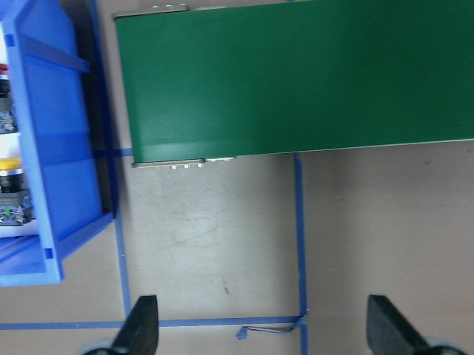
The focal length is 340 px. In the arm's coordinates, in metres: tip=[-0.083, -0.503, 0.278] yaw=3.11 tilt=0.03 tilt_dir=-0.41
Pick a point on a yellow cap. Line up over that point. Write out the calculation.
Yellow cap: at (7, 163)
Spot straight below the gripper: (257, 200)
Gap right in the picture: about -0.286 m
Gap up in the picture: about 0.058 m
Picture right, in the arm's axes = (cos(yaw), sin(yaw)) = (cos(3.11), sin(3.11)) = (-1.000, 0.032)
Picture up, in the arm's axes = (-sin(yaw), cos(yaw)) = (-0.032, -1.000)
Move = gap right * picture right + gap up * picture up = -0.286 * (-1.000, 0.032) + 0.058 * (-0.032, -1.000) = (0.284, -0.067) m
New position = tip + move = (-0.083, -0.503) + (0.284, -0.067) = (0.201, -0.570) m
Length of the move = sqrt(0.284^2 + (-0.067)^2) = 0.292 m
Lined up to begin with (within 0.02 m)? 0.292 >= 0.02, so no
